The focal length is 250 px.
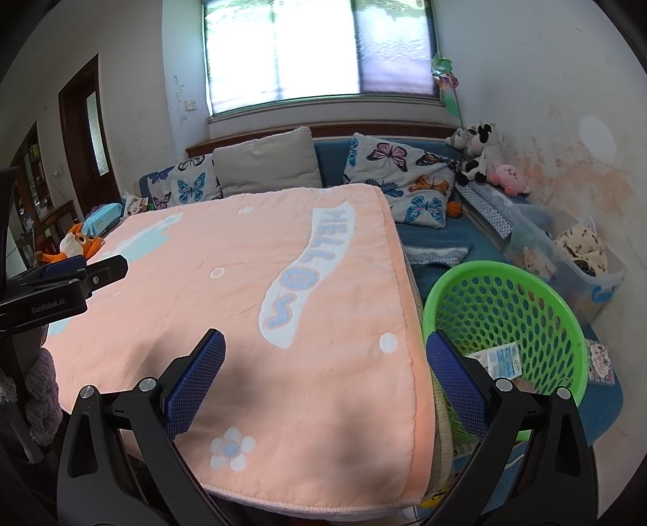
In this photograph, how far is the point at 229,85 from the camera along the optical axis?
5.604ft

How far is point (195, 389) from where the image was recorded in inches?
2.94

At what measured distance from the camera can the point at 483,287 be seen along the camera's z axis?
1.118 feet

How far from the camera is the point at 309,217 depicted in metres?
0.533

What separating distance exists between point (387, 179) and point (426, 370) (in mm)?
1125

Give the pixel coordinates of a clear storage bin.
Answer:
[566,263]

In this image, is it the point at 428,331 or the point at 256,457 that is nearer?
the point at 256,457

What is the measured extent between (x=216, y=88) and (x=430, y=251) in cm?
223.9

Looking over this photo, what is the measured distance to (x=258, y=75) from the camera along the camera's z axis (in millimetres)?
1668

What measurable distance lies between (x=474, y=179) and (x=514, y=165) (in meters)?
0.249

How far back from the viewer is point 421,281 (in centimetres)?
77.5

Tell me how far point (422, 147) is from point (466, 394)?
1.443 meters

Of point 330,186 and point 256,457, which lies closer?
point 256,457

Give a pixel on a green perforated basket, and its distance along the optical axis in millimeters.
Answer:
(522, 308), 316 millimeters

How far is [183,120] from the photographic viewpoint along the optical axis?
4.816 ft

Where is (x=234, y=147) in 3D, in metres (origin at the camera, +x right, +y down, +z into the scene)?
(-0.523, -0.648, 1.256)

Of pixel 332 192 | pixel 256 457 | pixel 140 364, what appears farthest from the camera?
pixel 332 192

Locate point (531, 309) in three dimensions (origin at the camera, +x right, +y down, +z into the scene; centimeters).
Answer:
(34.0, 7.9, 30.1)

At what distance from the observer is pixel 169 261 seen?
17.17 inches
